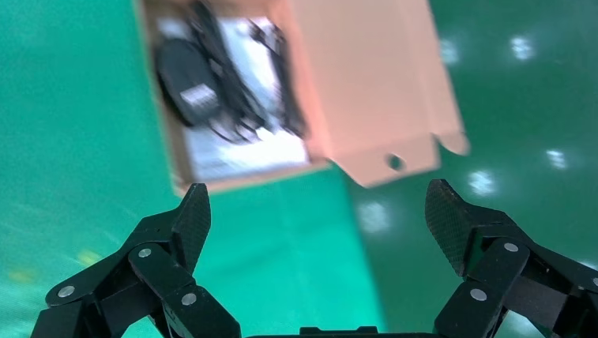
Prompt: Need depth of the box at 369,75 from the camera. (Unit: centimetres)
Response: Roughly 45.6 centimetres from the viewpoint.

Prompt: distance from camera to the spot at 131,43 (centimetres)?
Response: That's 40.8 centimetres.

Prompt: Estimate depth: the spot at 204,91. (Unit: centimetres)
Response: Somewhere near 38.7 centimetres.

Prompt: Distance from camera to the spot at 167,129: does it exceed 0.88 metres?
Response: No.

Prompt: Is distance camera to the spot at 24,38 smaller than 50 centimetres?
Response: Yes.

